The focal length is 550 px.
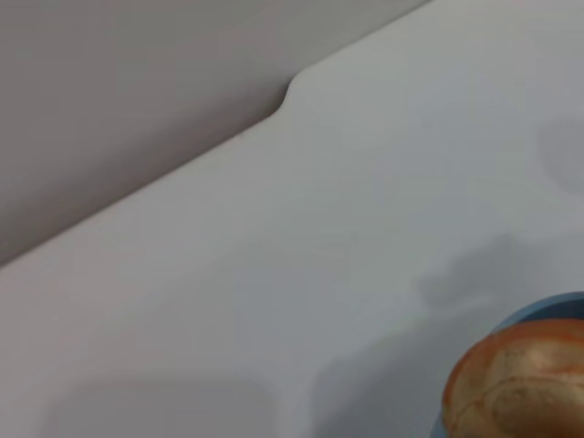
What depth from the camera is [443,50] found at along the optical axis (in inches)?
18.94

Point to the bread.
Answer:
(520, 383)

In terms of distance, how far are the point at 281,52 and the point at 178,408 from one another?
258 mm

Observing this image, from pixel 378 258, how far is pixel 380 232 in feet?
0.068

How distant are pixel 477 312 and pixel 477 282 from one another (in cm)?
2.1

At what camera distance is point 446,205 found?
0.369m

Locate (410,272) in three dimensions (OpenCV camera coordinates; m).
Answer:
(0.074, 0.030, 0.333)

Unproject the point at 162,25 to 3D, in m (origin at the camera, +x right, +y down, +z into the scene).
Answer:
(-0.069, -0.110, 0.312)

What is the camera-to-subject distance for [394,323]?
0.310 metres

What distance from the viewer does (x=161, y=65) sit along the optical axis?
13.00 inches

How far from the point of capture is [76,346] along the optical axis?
0.284 metres

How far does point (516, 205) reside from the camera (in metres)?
0.376

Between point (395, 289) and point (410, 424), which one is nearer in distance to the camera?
point (410, 424)

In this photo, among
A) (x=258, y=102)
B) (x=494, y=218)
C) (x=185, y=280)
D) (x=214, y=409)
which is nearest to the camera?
(x=214, y=409)

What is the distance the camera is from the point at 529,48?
496mm

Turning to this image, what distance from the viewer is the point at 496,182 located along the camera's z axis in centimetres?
38.8

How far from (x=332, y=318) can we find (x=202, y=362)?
75mm

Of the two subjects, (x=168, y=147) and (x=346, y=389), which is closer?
(x=346, y=389)
